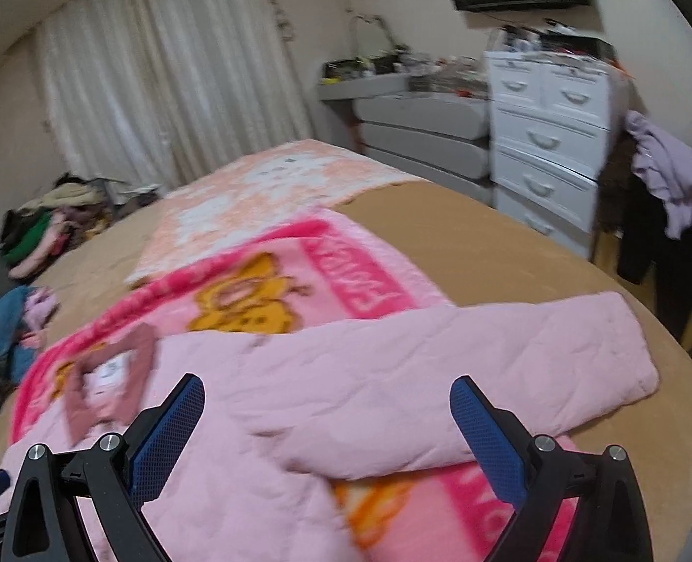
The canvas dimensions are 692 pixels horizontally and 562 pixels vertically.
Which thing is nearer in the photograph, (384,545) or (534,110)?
(384,545)

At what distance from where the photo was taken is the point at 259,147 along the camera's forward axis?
93.61 inches

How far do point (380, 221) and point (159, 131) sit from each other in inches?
88.96

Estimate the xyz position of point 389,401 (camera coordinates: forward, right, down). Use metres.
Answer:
(0.240, 0.037, 0.101)

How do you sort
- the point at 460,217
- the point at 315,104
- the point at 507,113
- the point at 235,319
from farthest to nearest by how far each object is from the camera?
1. the point at 315,104
2. the point at 507,113
3. the point at 460,217
4. the point at 235,319

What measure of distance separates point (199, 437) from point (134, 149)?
2.596 m

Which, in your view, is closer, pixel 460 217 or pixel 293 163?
pixel 460 217

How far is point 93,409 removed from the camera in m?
0.302

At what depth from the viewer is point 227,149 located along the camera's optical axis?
2258mm

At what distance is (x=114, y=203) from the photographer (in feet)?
6.235

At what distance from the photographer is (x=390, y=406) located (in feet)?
0.775

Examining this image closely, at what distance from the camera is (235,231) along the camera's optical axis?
695 millimetres

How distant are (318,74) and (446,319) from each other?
2.731 meters

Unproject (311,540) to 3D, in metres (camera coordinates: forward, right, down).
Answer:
(0.167, -0.023, 0.198)

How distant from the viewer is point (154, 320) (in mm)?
478

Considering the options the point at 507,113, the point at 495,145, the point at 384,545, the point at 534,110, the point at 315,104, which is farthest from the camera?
the point at 315,104

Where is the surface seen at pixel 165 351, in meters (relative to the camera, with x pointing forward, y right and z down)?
(0.367, -0.256, 0.099)

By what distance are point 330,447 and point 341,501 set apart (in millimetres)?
55

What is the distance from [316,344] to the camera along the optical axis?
1.072ft

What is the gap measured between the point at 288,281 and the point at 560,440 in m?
0.425

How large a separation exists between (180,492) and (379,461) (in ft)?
0.652

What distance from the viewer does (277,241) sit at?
0.522 m

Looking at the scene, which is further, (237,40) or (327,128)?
(327,128)
